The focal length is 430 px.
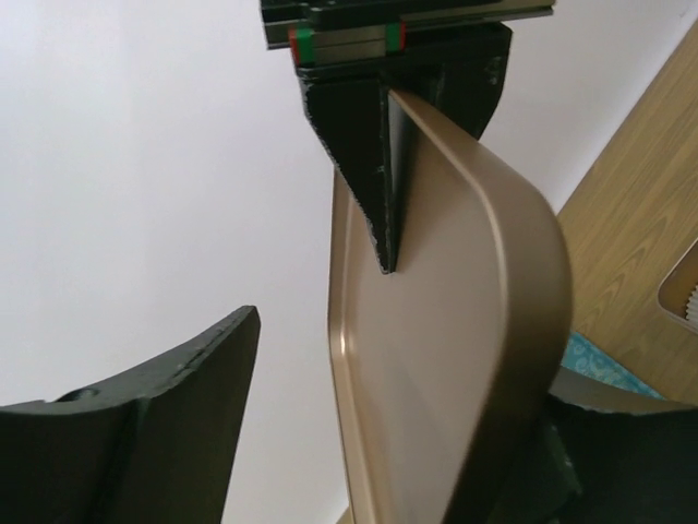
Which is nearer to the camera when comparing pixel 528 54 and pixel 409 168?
pixel 409 168

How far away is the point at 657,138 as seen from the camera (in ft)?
1.566

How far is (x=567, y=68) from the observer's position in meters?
0.557

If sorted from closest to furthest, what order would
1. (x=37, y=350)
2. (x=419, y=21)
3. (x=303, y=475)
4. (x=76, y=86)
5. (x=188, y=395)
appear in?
(x=188, y=395) < (x=419, y=21) < (x=76, y=86) < (x=37, y=350) < (x=303, y=475)

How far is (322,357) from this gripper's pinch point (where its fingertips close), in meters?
0.496

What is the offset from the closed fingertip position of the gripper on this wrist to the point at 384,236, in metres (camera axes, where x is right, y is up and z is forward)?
(0.014, 0.028, 0.008)

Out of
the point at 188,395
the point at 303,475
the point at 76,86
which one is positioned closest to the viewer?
the point at 188,395

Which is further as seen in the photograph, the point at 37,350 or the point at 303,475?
the point at 303,475

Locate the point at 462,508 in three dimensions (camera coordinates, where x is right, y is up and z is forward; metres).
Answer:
(0.022, -0.048, 0.084)

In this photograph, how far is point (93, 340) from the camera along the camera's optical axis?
602 mm

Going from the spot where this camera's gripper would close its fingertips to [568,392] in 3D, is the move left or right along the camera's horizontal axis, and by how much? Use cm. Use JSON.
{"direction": "right", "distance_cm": 4.0}

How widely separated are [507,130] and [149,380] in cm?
58.3

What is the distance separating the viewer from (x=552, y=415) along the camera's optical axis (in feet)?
0.218

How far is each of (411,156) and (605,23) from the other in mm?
595

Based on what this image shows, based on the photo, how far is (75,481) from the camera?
5.6 cm

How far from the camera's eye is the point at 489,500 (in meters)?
0.084

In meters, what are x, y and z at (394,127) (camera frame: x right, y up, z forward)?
(0.014, 0.045, 0.140)

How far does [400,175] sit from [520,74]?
51.3 centimetres

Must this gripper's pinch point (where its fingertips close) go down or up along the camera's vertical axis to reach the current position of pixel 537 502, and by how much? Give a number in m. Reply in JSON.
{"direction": "down", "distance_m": 0.024}

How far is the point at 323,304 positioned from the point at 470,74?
19.60 inches

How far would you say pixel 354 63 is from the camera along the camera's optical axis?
0.394 ft

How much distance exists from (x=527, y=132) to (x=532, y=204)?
57.5cm

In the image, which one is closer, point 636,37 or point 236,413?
point 236,413

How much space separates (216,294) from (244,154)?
0.645 ft

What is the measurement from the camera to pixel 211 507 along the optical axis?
99 mm

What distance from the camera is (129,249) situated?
1.885 ft

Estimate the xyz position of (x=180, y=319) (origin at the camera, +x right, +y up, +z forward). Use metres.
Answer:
(-0.245, -0.076, 0.603)
